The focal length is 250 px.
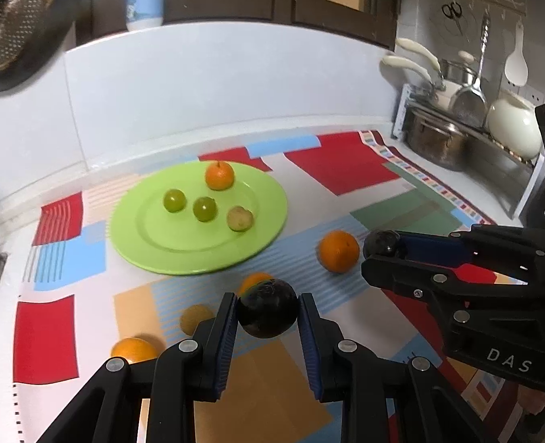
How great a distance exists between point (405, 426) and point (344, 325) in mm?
151

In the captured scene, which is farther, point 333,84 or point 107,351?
point 333,84

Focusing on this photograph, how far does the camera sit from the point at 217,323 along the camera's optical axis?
90mm

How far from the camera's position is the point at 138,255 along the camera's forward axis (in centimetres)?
21.9

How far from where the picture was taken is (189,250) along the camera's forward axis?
0.24 metres

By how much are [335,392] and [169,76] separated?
16.04 inches

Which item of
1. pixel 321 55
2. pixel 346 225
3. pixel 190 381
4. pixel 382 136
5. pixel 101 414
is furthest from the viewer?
pixel 382 136

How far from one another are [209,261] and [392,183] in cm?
33.7

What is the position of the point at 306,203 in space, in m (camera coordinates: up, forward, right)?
(0.024, 0.328, 0.045)

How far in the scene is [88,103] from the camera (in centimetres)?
26.0

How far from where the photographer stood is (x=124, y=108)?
298 millimetres

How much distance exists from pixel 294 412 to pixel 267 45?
482mm

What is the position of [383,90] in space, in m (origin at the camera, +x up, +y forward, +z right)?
(0.339, 0.522, 0.283)

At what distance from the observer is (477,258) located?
11.6 centimetres

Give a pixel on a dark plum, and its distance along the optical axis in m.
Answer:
(268, 307), 0.101 m

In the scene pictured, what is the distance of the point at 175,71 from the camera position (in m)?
0.31

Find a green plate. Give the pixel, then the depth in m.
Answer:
(137, 221), 0.267 m

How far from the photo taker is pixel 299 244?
0.27m

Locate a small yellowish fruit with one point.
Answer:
(194, 318)

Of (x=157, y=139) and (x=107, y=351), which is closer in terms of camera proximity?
(x=107, y=351)
